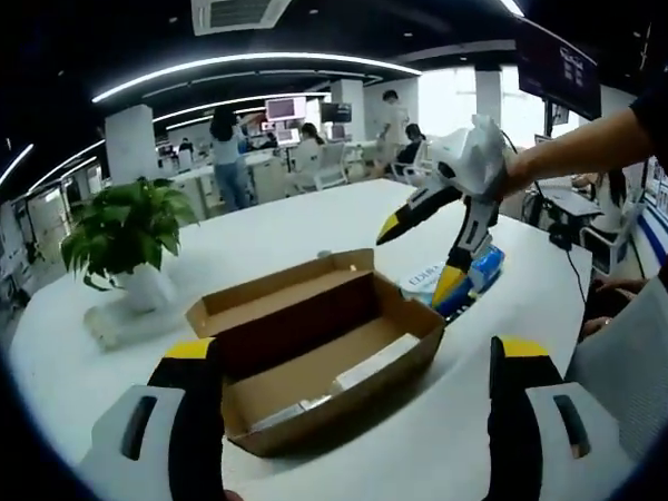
The spot at pixel (333, 89) appears at a camera distance of 569 centimeters.
The distance from the camera to the spot at pixel (501, 312) is 36 centimeters.
In this image, the depth of the spot at pixel (175, 160) is roughly 424 centimeters.
The scene depth at the spot at pixel (297, 179) is 276 centimeters.
